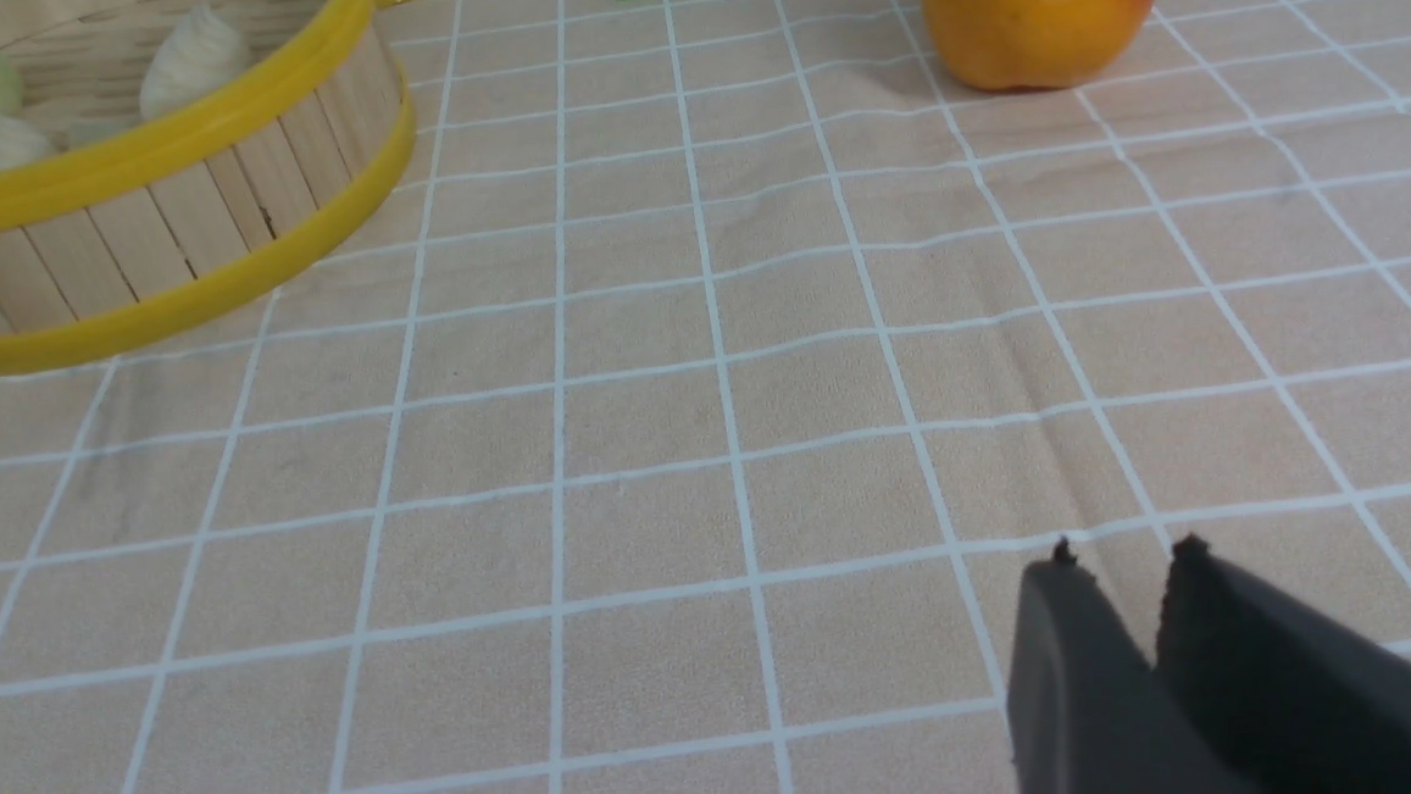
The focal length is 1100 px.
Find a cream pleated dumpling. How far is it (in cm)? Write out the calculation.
Position in the image: (205, 54)
Edges: (142, 115), (231, 26)
Size in the image = sqrt((231 - 142)^2 + (115 - 26)^2) = 126 px
Physical size ≈ 5.0 cm
Depth = focal length * physical size / size in the image = 1100 * 5.0 / 126 = 43.7 cm
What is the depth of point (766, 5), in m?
0.490
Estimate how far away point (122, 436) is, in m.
0.335
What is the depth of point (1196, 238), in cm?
33.8
